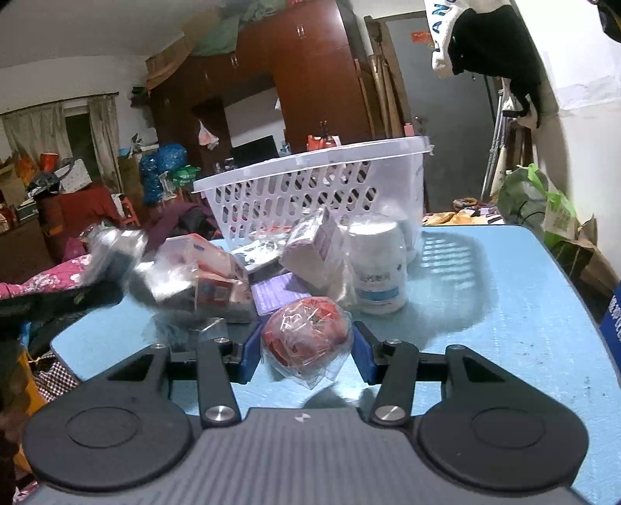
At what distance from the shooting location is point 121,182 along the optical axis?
313.9cm

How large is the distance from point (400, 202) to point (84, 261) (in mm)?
1807

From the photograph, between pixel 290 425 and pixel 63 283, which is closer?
pixel 290 425

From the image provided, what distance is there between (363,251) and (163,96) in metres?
3.901

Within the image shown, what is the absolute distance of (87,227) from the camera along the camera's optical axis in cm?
241.3

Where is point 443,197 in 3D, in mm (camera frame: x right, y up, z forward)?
(1242, 574, 2425)

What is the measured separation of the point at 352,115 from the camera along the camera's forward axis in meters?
2.195

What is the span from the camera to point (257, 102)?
9.777ft

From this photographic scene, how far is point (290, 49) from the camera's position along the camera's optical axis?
212.1 centimetres

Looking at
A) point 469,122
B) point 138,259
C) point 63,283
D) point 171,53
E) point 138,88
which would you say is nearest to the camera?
point 138,259

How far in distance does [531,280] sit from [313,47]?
8.594ft

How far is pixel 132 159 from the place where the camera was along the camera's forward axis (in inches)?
118.25

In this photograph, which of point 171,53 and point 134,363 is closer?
point 134,363

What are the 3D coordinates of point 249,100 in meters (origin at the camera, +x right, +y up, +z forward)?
(-0.693, 1.881, 3.003)

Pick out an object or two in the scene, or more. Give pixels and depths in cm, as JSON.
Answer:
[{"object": "purple pack", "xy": [280, 295], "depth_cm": 21.4}, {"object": "blue worktop", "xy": [505, 311], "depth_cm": 18.5}, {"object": "white slotted basket", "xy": [311, 187], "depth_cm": 27.9}, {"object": "white bottle", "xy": [379, 268], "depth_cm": 20.8}]

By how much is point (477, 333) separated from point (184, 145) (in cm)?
365.2

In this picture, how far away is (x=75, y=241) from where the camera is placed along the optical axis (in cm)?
219.2

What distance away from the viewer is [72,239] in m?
2.179
